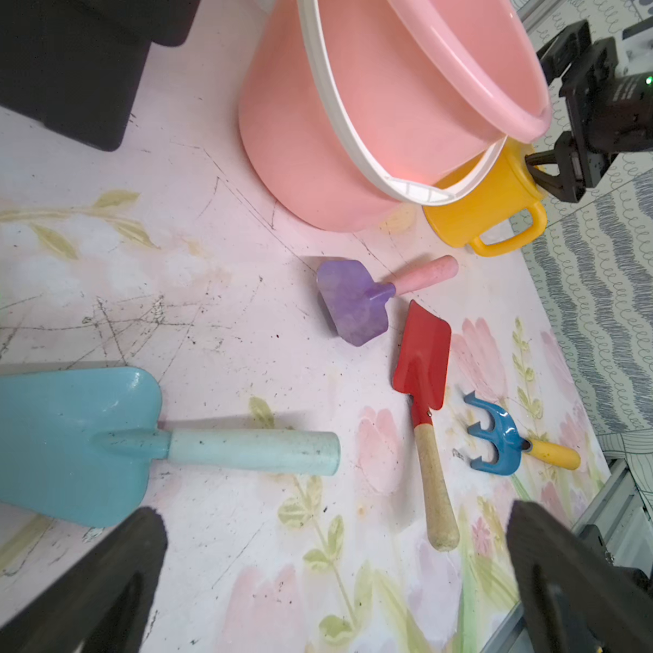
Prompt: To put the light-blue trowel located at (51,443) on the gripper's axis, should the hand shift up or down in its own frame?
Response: down

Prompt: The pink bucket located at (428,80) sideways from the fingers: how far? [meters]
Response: 0.051 meters right

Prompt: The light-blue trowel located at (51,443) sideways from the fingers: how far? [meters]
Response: 0.135 meters left

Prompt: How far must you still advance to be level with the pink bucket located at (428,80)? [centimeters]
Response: 17.6 centimeters

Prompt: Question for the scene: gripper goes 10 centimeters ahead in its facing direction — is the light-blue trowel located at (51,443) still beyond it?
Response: no

